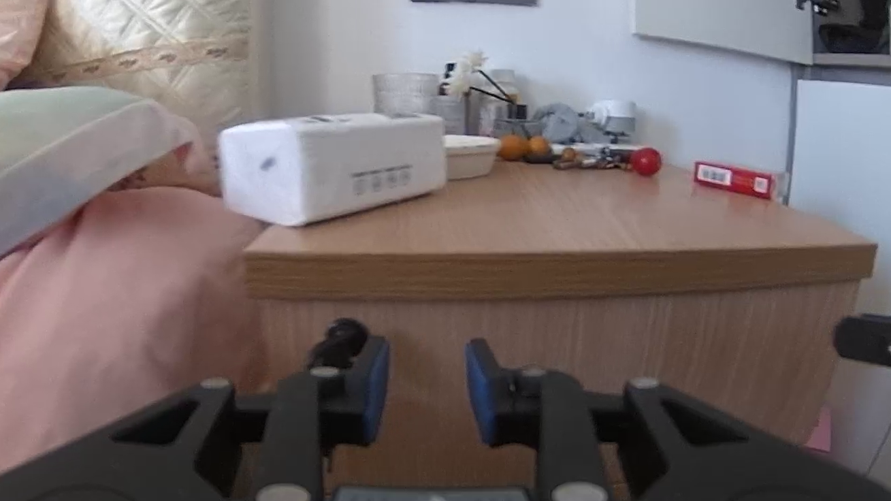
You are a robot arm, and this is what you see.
Taking the red cigarette box @ x=755, y=183 as the fixed target, in which direction, right or left, must the white tissue pack travel within the frame? Answer: right
In terms of width, is the white tissue pack smaller than 4 cm? Answer: no
